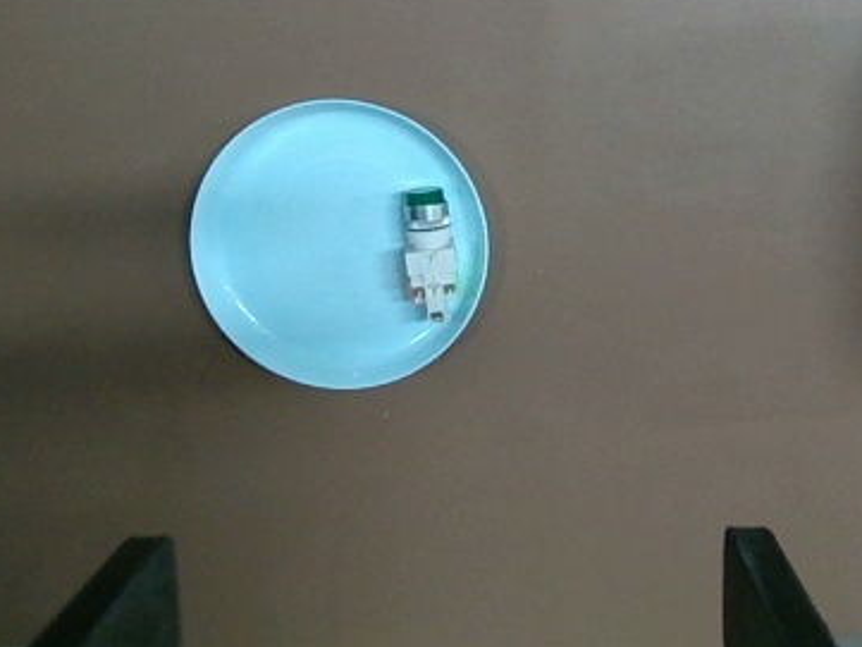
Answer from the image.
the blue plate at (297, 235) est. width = 18.5 centimetres
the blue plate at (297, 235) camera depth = 58.2 centimetres
